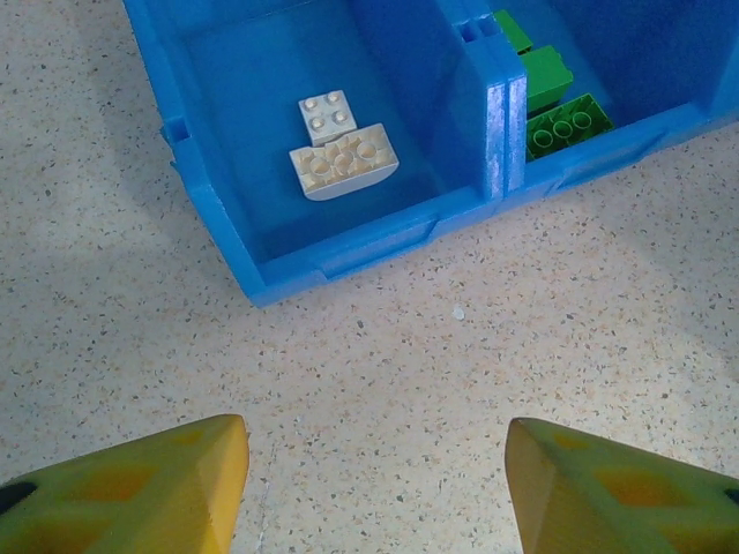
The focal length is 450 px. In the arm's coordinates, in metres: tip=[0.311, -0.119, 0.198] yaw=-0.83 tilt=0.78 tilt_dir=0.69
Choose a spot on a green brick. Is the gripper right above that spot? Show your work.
Green brick: at (550, 77)
Where the gripper would land: (361, 425)
Error right in the image ≈ 0.124 m
Error up in the image ≈ 0.221 m
Image right, in the arm's axes = (cos(yaw), sin(yaw)) = (cos(-0.83), sin(-0.83)) = (0.675, -0.738)
Image up, in the arm's axes = (-sin(yaw), cos(yaw)) = (0.738, 0.675)
Move = error right × image right + error up × image up = 0.124 × (0.675, -0.738) + 0.221 × (0.738, 0.675) = (0.247, 0.058) m
New position = tip + move = (0.311, -0.119) + (0.247, 0.058) = (0.558, -0.061) m
Length of the move = √(0.247² + 0.058²) = 0.254 m
Lined up (within 0.02 m)? 0.254 ≥ 0.02, so no
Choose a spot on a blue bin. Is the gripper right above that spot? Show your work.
Blue bin: at (430, 69)
Where the gripper would land: (361, 425)
Error right in the image ≈ 0.036 m
Error up in the image ≈ 0.192 m
Image right, in the arm's axes = (cos(yaw), sin(yaw)) = (cos(-0.83), sin(-0.83)) = (0.675, -0.738)
Image up, in the arm's axes = (-sin(yaw), cos(yaw)) = (0.738, 0.675)
Move = error right × image right + error up × image up = 0.036 × (0.675, -0.738) + 0.192 × (0.738, 0.675) = (0.166, 0.103) m
New position = tip + move = (0.311, -0.119) + (0.166, 0.103) = (0.477, -0.016) m
Length of the move = √(0.166² + 0.103²) = 0.195 m
Lined up (within 0.02 m)? 0.195 ≥ 0.02, so no
